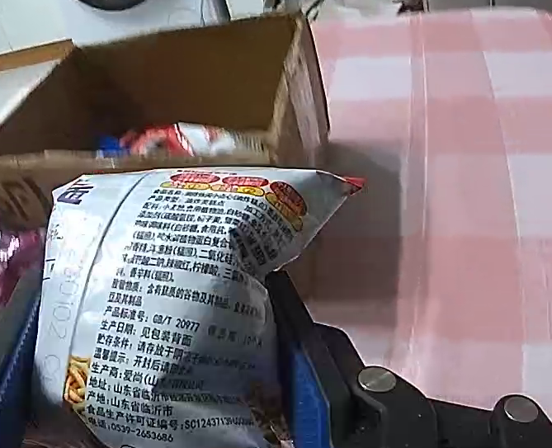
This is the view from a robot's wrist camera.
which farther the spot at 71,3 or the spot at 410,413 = The spot at 71,3.
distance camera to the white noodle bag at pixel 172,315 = 0.086m.
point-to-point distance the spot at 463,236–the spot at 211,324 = 0.272m.
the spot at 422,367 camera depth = 0.263m.
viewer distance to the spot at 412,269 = 0.313m.
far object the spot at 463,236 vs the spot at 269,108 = The spot at 269,108.
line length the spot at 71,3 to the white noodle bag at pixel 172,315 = 2.164m.
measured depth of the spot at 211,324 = 0.087m.
